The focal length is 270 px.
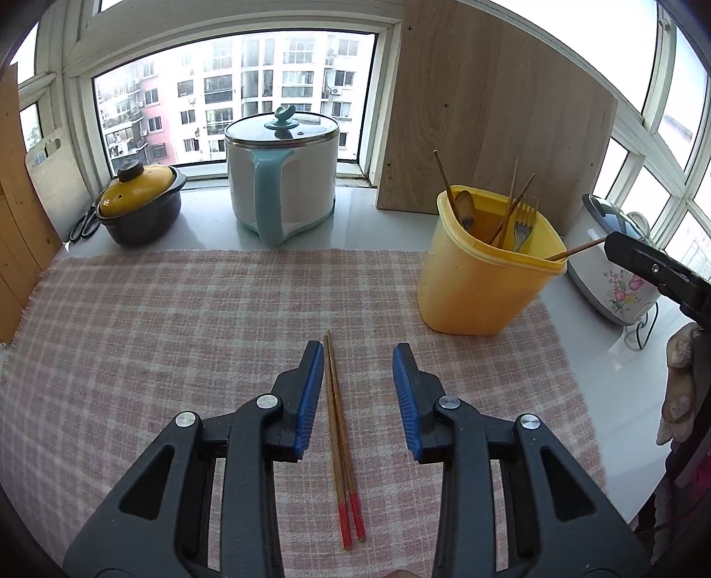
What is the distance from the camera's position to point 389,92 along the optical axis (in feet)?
1.208

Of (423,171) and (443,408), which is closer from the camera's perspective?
(443,408)

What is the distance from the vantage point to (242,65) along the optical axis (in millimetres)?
362

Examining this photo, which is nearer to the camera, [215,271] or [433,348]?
[433,348]

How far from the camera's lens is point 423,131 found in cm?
39.3

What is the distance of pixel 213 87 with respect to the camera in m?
0.382

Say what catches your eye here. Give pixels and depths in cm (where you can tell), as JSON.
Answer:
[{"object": "pink-and-white checked cloth", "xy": [177, 319], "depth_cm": 27.5}, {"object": "counter", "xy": [590, 356]}]

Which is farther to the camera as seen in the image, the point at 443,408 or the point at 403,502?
the point at 403,502

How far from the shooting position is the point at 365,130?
483mm

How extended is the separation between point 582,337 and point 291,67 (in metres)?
0.701

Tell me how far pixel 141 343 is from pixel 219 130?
0.442m

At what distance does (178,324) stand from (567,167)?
756mm

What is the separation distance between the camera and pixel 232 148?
300mm

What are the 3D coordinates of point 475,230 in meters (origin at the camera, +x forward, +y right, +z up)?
(0.313, 0.147, 0.062)

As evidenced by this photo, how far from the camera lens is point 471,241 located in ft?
0.688

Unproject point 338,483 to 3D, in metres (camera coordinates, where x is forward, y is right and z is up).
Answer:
(0.189, -0.015, -0.175)

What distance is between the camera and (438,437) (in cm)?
6.6

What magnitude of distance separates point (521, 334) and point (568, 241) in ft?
0.894
